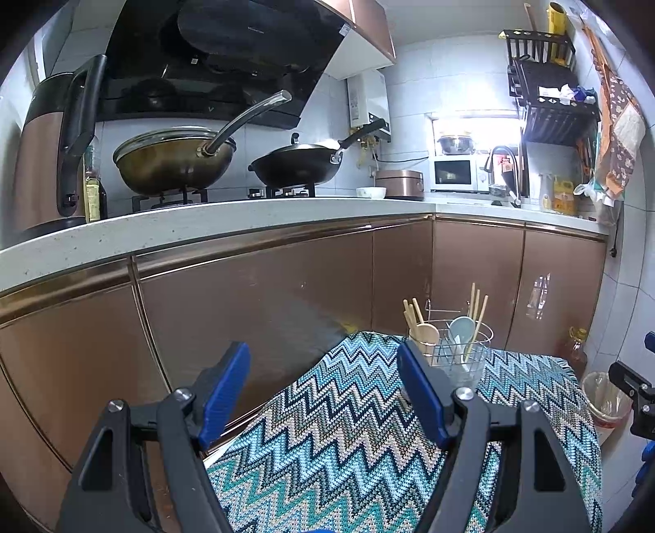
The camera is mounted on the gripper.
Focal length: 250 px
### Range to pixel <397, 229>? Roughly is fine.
786 millimetres.

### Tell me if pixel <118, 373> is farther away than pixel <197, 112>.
No.

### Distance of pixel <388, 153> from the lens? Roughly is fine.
1669 millimetres.

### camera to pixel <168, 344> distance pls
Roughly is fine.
292 millimetres.

